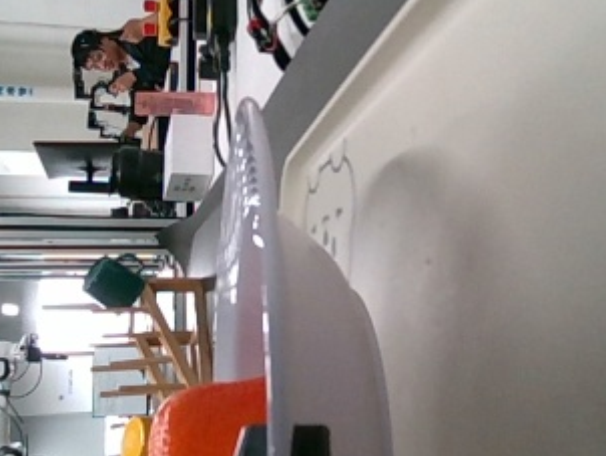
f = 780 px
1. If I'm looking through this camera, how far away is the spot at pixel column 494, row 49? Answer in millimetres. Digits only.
206
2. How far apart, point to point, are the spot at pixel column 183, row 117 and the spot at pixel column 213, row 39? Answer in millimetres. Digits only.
265
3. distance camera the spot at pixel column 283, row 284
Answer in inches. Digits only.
7.1
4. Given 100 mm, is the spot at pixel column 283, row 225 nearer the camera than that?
Nope.
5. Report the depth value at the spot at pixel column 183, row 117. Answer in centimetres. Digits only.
118.0
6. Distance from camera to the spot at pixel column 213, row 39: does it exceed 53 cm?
Yep.
